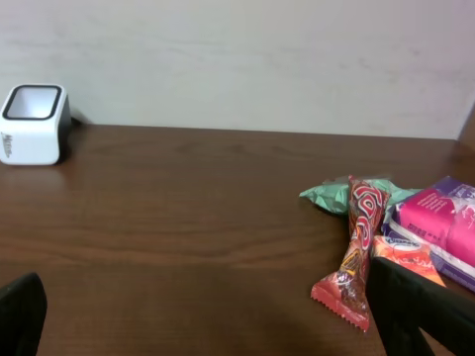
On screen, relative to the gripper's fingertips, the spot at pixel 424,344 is lower.
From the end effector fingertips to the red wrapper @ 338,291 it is 23.2 cm.
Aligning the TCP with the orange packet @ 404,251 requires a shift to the right.
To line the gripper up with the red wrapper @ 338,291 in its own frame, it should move 12.4 cm to the right and 13.6 cm down.
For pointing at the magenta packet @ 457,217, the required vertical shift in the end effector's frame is down.
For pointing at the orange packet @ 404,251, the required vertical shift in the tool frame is down.
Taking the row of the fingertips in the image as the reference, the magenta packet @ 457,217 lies above it.
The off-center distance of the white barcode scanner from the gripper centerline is 22.0 cm to the left.
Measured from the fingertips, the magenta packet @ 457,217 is 34.9 cm away.
